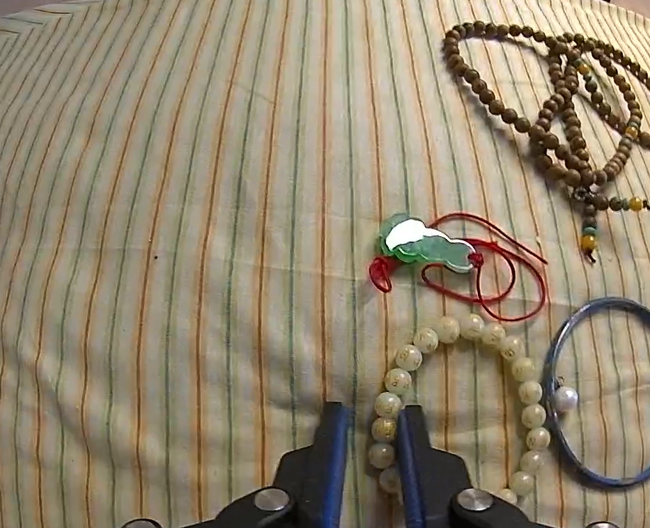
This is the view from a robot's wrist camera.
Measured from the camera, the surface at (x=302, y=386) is 0.12 m away.
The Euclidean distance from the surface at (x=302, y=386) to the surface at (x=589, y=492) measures 0.10 m.
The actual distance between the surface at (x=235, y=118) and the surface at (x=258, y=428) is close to 0.11 m.
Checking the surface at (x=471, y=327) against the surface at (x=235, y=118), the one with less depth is the surface at (x=471, y=327).
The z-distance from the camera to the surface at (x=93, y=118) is 0.15 m.
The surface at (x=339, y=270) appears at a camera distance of 0.13 m.
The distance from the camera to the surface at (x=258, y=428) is 0.11 m.
